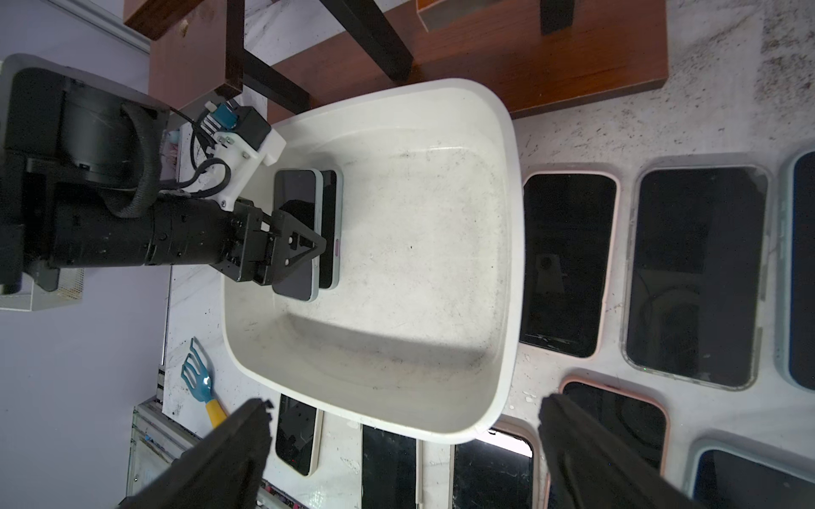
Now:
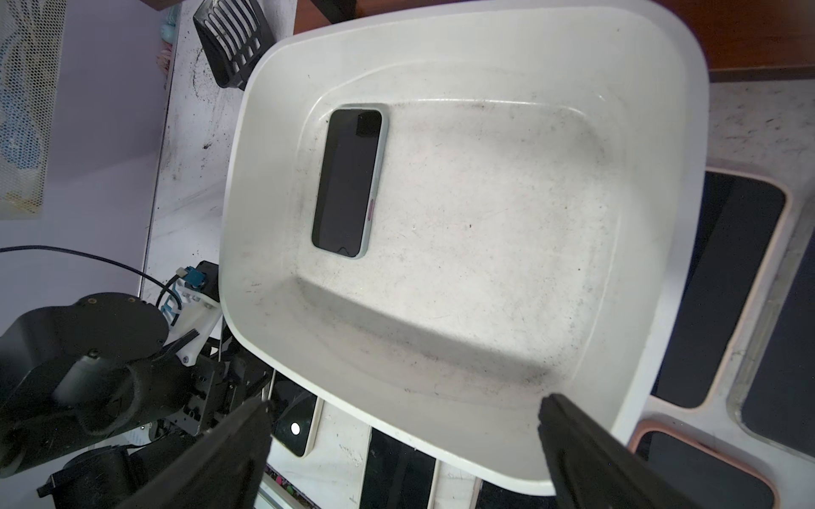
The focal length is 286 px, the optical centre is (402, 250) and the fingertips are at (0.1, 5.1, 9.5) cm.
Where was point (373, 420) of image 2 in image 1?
[350, 414]
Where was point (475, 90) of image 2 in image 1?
[399, 144]
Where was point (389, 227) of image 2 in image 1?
[353, 258]
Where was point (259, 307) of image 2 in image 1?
[256, 342]
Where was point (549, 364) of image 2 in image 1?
[484, 347]
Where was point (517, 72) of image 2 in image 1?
[421, 129]
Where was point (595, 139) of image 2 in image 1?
[486, 167]
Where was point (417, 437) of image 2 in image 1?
[381, 418]
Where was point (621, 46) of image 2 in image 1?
[471, 107]
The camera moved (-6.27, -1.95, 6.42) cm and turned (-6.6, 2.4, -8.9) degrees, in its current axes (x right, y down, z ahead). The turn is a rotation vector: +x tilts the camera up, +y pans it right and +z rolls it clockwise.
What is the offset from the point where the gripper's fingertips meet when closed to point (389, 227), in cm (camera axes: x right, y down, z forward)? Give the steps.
Match in image 1: (353, 258)
Lens distortion: small
Corrected for the turn = (353, 258) rotated by (6.6, -2.4, 8.9) degrees = (342, 216)
Disparity in x = 342 - 389 = -47 px
Pixels from centre = 342 - 402 = -60 px
Depth = (focal length · move right - pixels from centre · move ahead) / disparity = (286 · (-6.27) - (-60) · 6.42) / (-47) = (-1793.22 - (-385.2)) / (-47) = -1408.02 / (-47) = 30.0 cm
Right of the camera = (x - centre x) · depth / focal length = (389 - 402) · 30.0 / 286 = -1.4 cm
Down from the camera = (y - centre y) · depth / focal length = (227 - 250) · 30.0 / 286 = -2.4 cm
From the fingertips = (right, down, depth) - fingertips = (-1.4, -2.4, 30.0) - (0.1, 5.1, 9.5) = (-1.5, -7.5, 20.5) cm
Between the fingers? no
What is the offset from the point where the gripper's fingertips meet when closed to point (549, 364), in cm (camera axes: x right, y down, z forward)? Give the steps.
Match in image 1: (484, 347)
Lens distortion: small
Corrected for the turn = (484, 347) rotated by (6.6, -2.4, 8.9) degrees = (456, 321)
Disparity in x = 456 - 549 = -93 px
Pixels from centre = 456 - 402 = 54 px
Depth = (focal length · move right - pixels from centre · move ahead) / disparity = (286 · (-6.27) - 54 · 6.42) / (-93) = (-1793.22 - 346.68) / (-93) = -2139.9 / (-93) = 23.0 cm
Right of the camera ≈ 11.9 cm
Down from the camera ≈ 8.5 cm
From the fingertips = (right, down, depth) - fingertips = (11.9, 8.5, 23.0) - (0.1, 5.1, 9.5) = (11.8, 3.4, 13.5) cm
Between the fingers? no
